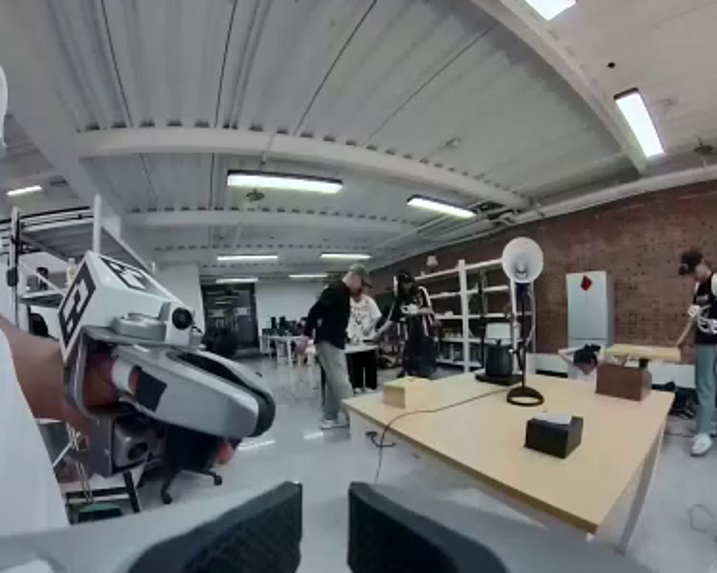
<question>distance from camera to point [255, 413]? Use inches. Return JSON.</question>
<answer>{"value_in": 5.1}</answer>
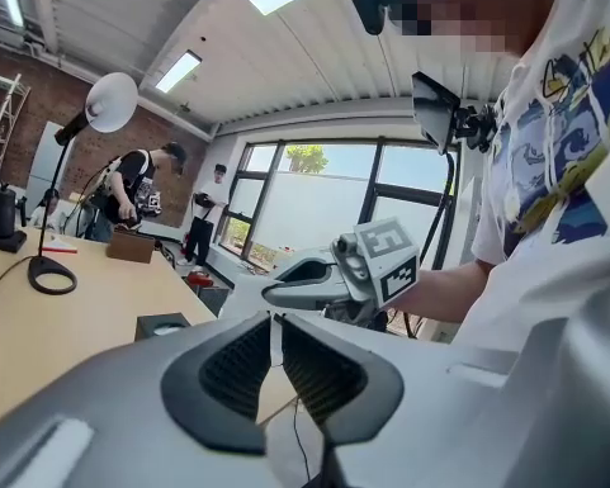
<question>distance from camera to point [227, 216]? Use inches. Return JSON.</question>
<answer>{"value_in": 136.6}</answer>
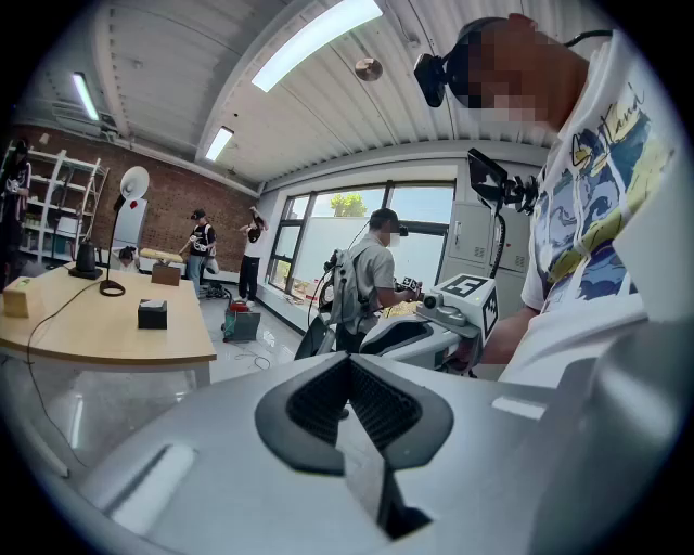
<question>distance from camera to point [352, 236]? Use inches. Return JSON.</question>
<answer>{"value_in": 98.1}</answer>
